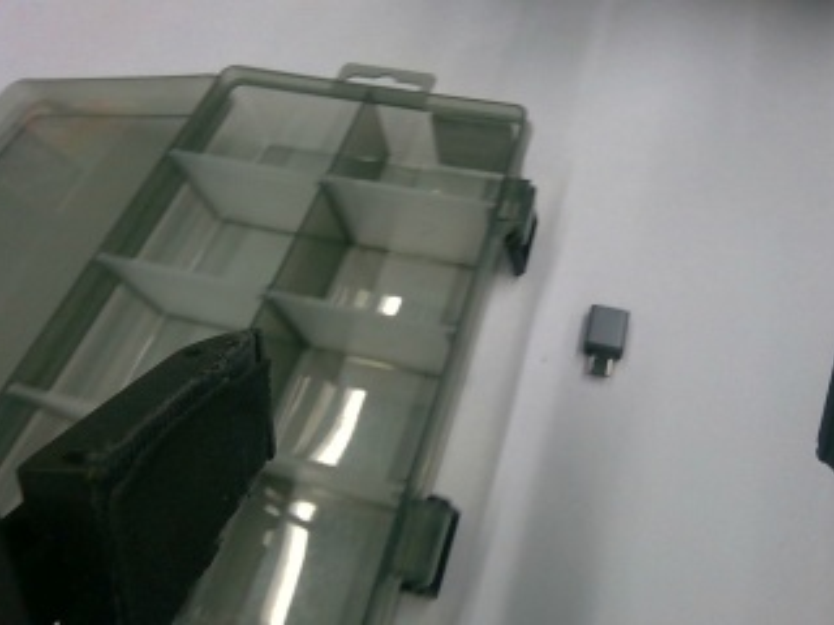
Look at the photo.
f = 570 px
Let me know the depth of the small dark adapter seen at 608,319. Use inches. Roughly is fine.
8 inches from the camera.
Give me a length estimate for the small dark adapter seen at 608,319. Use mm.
close to 25 millimetres
